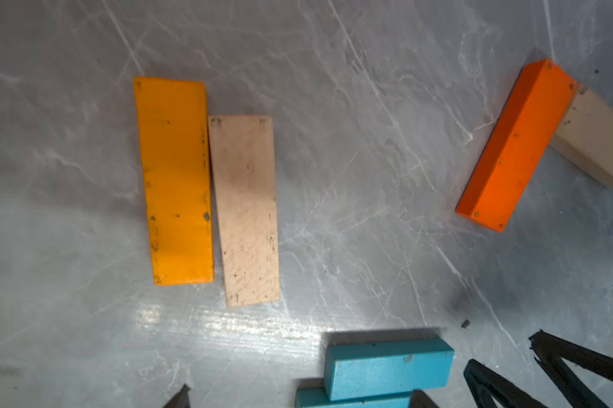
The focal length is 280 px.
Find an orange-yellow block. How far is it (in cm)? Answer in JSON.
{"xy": [171, 102], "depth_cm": 12.1}
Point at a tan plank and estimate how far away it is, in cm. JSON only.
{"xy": [241, 136], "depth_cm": 13.0}
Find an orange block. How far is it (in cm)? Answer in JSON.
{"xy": [545, 88], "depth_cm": 16.0}
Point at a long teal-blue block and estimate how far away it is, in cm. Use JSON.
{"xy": [385, 367], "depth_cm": 18.7}
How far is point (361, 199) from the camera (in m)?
0.167
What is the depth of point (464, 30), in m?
0.155
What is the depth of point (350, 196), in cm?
16.5
